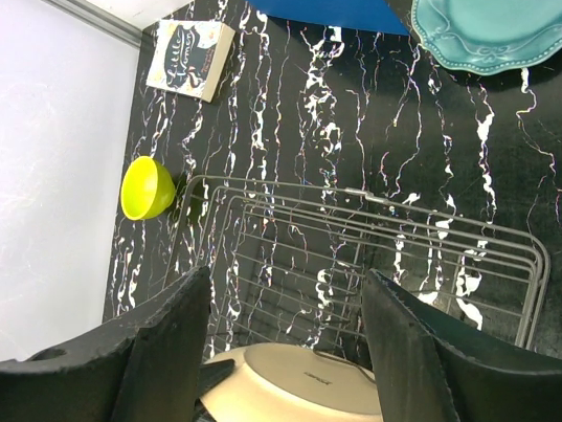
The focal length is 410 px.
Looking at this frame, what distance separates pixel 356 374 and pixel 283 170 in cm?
29.6

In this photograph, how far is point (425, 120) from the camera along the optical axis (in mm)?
454

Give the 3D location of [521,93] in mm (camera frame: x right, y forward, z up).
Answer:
(234, 395, 114)

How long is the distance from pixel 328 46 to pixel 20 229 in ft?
2.052

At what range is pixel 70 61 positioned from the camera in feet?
2.699

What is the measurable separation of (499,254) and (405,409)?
34.0cm

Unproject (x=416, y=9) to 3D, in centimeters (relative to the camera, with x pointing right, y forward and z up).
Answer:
(15.0, 45.7, 22.4)

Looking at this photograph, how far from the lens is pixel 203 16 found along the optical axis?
0.776 meters

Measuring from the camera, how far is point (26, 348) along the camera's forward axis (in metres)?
0.745

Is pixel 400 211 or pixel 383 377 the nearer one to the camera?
pixel 383 377

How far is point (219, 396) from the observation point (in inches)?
11.54

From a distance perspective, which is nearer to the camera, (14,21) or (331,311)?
(331,311)

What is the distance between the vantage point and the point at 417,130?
0.459 m

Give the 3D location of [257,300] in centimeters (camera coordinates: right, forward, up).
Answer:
(-3.2, 56.8, -12.4)

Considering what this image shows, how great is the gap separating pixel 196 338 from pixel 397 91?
1.416 ft

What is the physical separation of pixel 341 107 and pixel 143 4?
0.541 metres

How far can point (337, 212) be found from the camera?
1.667 feet

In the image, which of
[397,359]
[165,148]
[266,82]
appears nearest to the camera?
[397,359]

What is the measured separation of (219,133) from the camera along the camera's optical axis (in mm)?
686

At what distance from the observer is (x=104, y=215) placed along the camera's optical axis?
86.3 centimetres

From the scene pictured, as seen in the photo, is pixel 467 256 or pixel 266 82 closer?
pixel 467 256

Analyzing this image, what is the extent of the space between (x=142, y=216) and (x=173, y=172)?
105mm

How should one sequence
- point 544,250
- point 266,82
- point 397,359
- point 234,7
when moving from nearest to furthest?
point 397,359 < point 544,250 < point 266,82 < point 234,7
